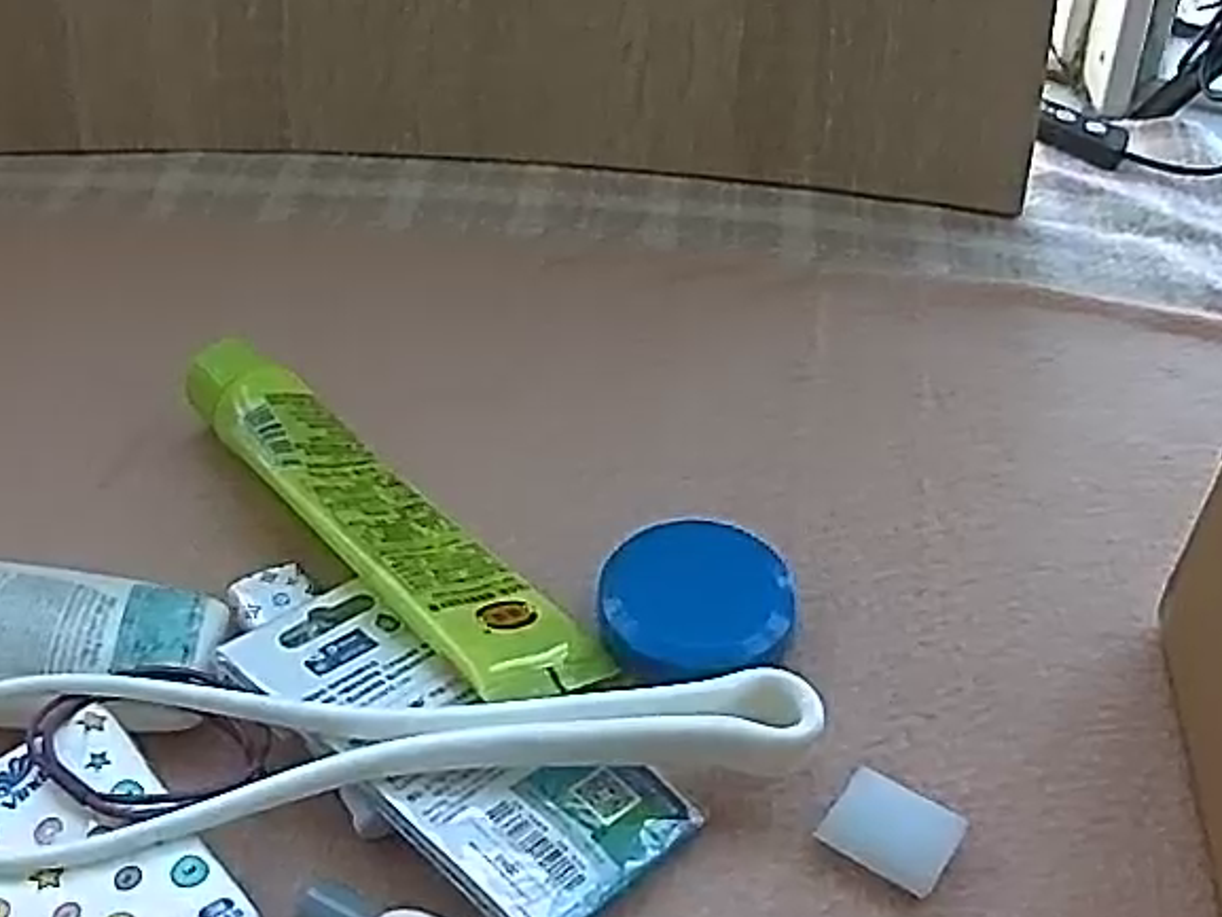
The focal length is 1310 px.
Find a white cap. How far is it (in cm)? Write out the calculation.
Location: (892, 833)
Edge pixels: (835, 798), (949, 864)
Size in pixels = sqrt((949 - 835)^2 + (864 - 798)^2) = 132 px
Real size ≈ 2.9 cm
Distance = focal length * real size / size in pixels = 1310 * 2.9 / 132 = 28.8 cm
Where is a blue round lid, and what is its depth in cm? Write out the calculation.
Location: (695, 594)
Edge pixels: (596, 615), (795, 582)
Size in pixels = sqrt((795 - 596)^2 + (615 - 582)^2) = 202 px
Real size ≈ 5.0 cm
Distance = focal length * real size / size in pixels = 1310 * 5.0 / 202 = 32.4 cm
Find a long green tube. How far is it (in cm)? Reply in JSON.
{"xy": [384, 515], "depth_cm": 33.5}
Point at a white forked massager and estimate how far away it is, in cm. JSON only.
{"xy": [384, 738], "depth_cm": 27.9}
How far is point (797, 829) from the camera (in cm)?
29.3
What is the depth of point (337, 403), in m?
0.388
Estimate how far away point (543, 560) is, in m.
0.346
